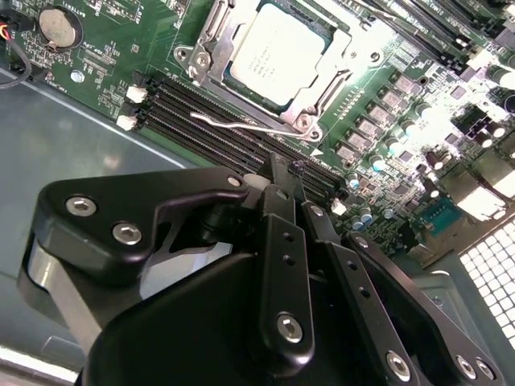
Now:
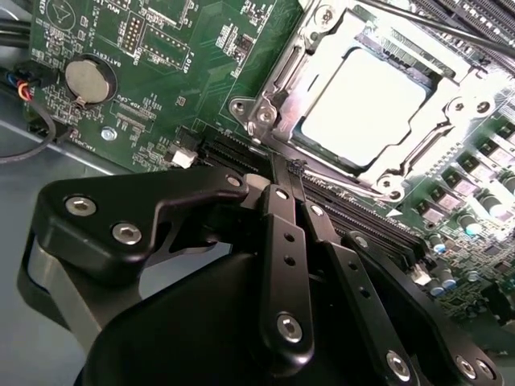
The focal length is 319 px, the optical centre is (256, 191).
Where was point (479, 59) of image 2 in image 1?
[367, 16]
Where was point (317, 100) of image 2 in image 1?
[240, 46]
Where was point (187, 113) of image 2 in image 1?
[140, 59]
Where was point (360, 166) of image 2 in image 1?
[280, 106]
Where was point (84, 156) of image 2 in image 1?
[57, 96]
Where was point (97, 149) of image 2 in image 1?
[69, 90]
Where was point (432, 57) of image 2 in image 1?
[330, 14]
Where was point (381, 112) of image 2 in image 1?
[292, 57]
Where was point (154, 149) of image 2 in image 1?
[115, 91]
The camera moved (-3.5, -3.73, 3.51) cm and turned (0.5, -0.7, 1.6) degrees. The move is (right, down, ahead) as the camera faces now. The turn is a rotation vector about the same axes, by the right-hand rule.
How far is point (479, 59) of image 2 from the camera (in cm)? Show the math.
Same point in image 1: (367, 16)
Lens distortion: small
Without the rotation = (367, 16) rotated by (-0.5, 0.7, -1.6) degrees = (366, 16)
Parallax in x = 366 - 479 = -113 px
Pixels from centre = 366 - 256 = 110 px
Depth = (focal length * move right - pixels from centre * move ahead) / parallax = (319 * (-3.5) - 110 * 3.51) / (-113) = (-1116.5 - 386.1) / (-113) = -1502.6 / (-113) = 13.3 cm
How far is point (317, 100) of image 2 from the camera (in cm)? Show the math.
Same point in image 1: (240, 46)
Lens distortion: small
Without the rotation = (240, 46) rotated by (-0.5, 0.7, -1.6) degrees = (240, 50)
Parallax in x = 240 - 317 = -77 px
Pixels from centre = 240 - 256 = -16 px
Depth = (focal length * move right - pixels from centre * move ahead) / parallax = (319 * (-3.5) - (-16) * 3.51) / (-77) = (-1116.5 - (-56.16)) / (-77) = -1060.34 / (-77) = 13.8 cm
